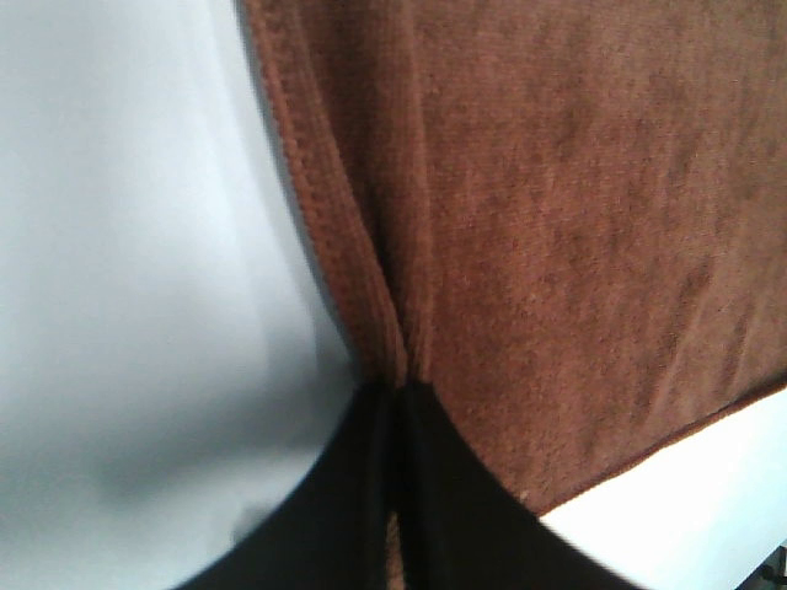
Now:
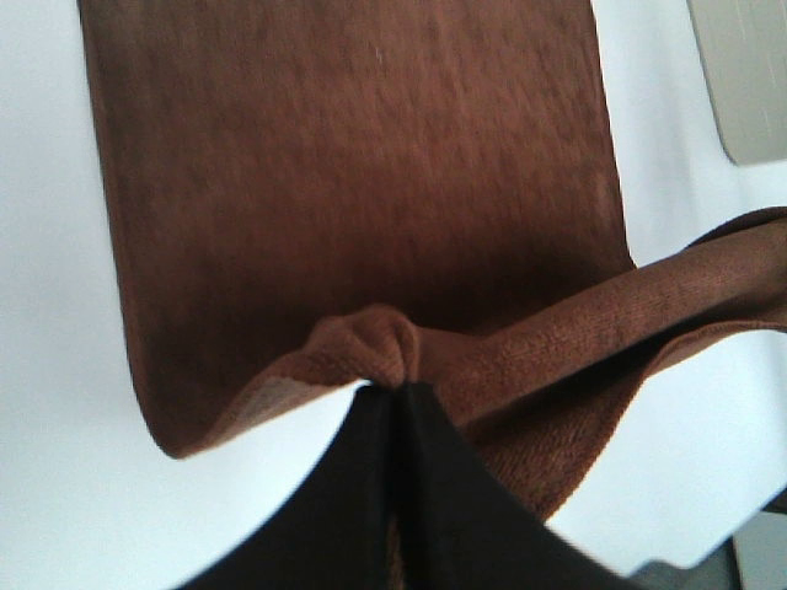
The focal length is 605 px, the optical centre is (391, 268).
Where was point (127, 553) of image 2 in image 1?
out of view
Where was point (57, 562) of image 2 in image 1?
out of view
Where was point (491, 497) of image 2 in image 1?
on the gripper
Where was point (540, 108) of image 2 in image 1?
out of view
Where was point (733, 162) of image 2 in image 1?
out of view
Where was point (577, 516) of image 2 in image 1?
[752, 529]
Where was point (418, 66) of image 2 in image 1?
out of view
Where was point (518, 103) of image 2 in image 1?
out of view
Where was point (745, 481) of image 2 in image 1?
out of view
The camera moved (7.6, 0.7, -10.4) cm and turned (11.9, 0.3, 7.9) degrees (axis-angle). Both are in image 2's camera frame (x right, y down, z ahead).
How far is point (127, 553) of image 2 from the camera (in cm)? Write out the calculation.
Same point in image 1: out of view, so can't triangulate
Depth ~ 20.9 cm
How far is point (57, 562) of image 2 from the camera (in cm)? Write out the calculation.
Same point in image 1: out of view, so can't triangulate
Depth ~ 19.6 cm
